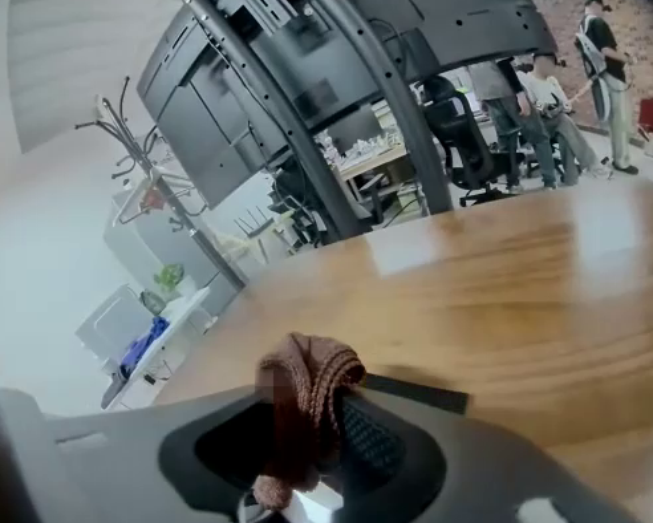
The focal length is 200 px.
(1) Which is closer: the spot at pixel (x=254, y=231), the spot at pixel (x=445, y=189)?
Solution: the spot at pixel (x=445, y=189)
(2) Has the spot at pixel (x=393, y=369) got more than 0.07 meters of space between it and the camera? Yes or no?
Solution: yes
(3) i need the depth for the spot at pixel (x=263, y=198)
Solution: 2.28 meters
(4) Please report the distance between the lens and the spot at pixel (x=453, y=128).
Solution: 1.22 meters
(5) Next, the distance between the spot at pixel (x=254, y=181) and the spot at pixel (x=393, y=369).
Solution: 2.49 meters
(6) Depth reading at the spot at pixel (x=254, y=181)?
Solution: 2.23 meters
